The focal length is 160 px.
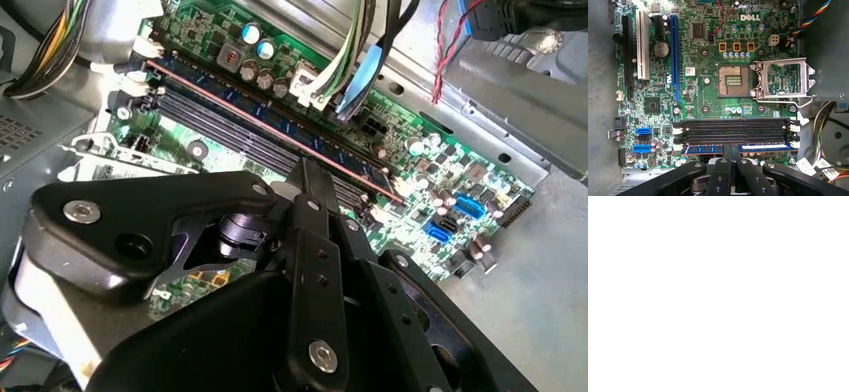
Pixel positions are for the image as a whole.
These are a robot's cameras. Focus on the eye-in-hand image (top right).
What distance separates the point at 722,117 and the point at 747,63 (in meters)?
0.080

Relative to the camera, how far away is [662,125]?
220mm

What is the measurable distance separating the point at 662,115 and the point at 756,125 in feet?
0.418

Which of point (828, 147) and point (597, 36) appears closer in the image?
point (597, 36)

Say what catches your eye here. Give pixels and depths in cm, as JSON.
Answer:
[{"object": "open CPU socket", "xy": [732, 79], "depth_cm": 21.6}, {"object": "ram", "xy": [767, 147], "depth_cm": 19.3}, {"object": "raised metal bracket", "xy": [782, 79], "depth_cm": 21.7}]

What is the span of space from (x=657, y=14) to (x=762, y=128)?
8.12 inches

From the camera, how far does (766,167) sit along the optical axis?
10.6cm

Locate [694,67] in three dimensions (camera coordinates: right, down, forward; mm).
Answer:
(-33, -44, 216)

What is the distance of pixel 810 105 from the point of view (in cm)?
22.7

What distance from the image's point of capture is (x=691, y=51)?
215mm

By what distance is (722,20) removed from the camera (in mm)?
214

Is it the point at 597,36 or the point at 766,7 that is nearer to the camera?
the point at 597,36

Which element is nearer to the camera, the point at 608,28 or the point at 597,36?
the point at 597,36

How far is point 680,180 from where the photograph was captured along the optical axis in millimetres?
92

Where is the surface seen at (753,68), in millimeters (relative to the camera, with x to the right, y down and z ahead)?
(47, -42, 214)

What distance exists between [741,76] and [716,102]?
0.155 feet

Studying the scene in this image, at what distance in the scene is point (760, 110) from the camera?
0.218 meters

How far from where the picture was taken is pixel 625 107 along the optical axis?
0.717 ft
